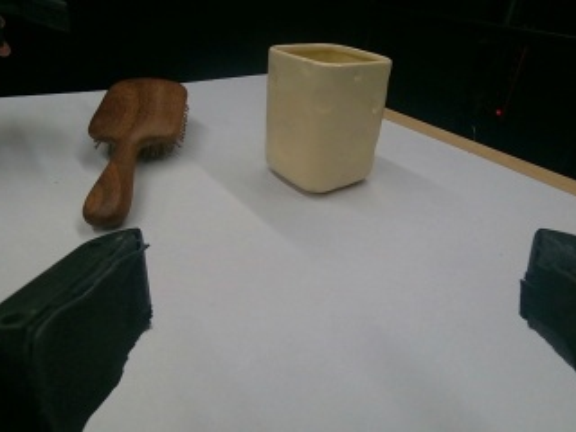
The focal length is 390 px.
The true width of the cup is ten centimetres.
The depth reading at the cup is thirty centimetres.
